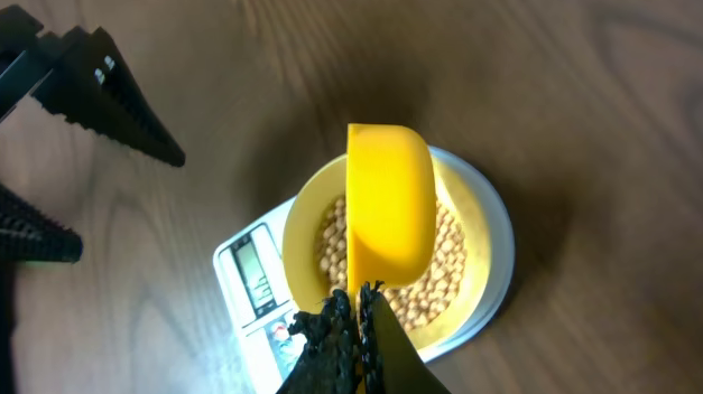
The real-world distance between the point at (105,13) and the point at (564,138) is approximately 0.563 metres.
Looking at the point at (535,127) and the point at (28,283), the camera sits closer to the point at (535,127).
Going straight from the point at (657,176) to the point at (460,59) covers 0.168 metres.
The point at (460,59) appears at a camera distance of 0.314 metres.
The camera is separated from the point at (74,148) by 0.420 metres.
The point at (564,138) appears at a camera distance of 0.272 metres.
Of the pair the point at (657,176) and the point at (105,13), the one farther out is the point at (105,13).
